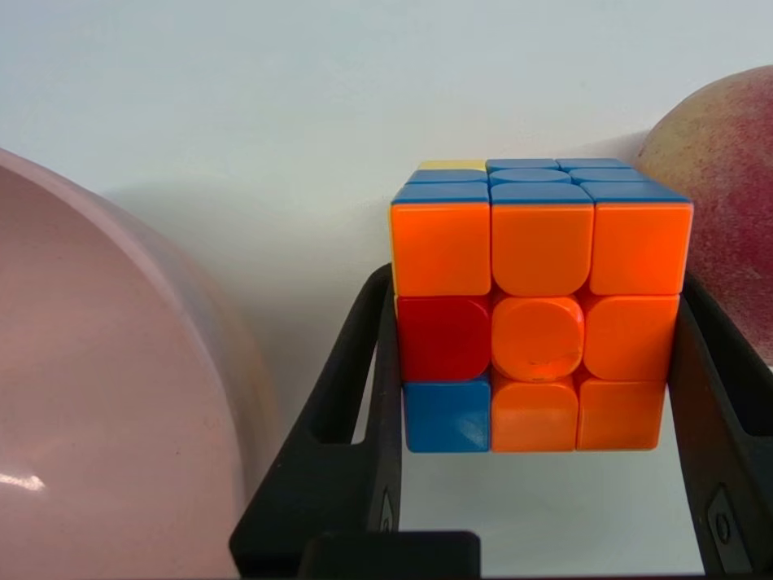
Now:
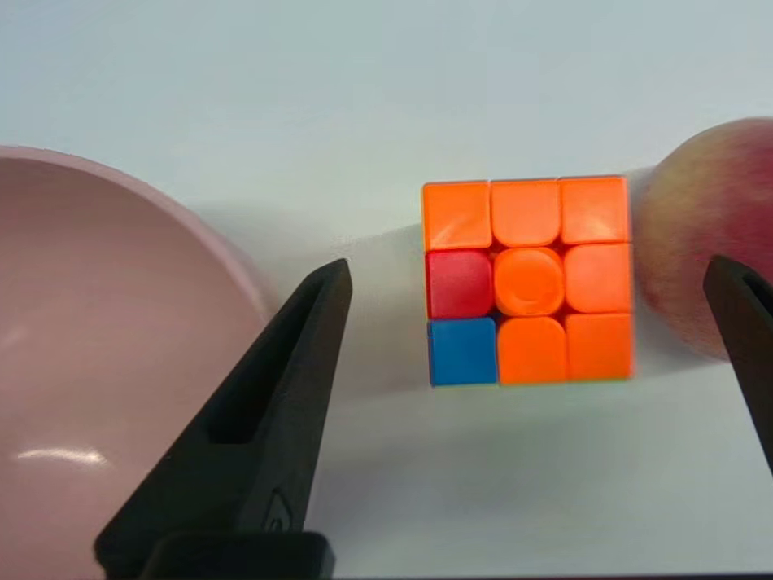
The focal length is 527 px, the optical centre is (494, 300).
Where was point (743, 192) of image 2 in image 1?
[756, 158]
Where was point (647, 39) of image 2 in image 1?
out of view
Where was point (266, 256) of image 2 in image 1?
[205, 243]
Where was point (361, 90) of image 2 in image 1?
[307, 48]
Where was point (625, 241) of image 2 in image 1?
moved
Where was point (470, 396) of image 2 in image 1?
hidden
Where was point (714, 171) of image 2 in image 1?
[719, 132]
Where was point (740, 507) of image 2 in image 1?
hidden
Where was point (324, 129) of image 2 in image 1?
[265, 94]
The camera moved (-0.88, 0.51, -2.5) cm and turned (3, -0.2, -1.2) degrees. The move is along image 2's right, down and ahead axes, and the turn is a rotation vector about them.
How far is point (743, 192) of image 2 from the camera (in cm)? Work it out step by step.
In image 1: (756, 158)
Lens distortion: small
Without the rotation = (756, 158) rotated by (-3, 0.2, 1.2) degrees = (758, 192)
Disparity in x = 758 − 743 = 15 px
Pixels from centre = 758 − 494 = 264 px
Depth = (focal length × move right − pixels from centre × move ahead) ÷ disparity = (527 × (-0.88) − 264 × (-2.5)) ÷ 15 = (-463.76 − (-660)) ÷ 15 = 196.24 ÷ 15 = 13.1 cm
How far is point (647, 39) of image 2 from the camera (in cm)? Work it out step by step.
In image 1: out of view, so can't triangulate
Depth ≈ 20.6 cm
